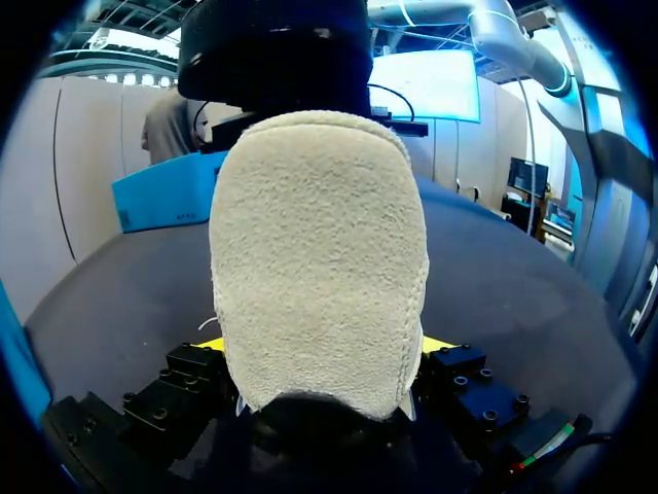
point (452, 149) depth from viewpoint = 176.2 centimetres
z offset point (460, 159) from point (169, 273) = 157.2 centimetres
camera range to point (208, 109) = 190.1 centimetres
